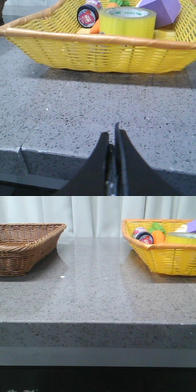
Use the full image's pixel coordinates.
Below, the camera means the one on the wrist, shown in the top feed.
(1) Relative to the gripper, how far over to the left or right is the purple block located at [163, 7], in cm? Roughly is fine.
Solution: right 10 centimetres
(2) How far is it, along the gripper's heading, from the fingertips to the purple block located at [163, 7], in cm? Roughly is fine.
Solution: 34 centimetres
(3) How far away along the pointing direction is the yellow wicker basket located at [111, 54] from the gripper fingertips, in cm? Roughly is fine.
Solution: 17 centimetres
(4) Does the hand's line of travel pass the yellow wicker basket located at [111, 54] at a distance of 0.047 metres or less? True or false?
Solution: true
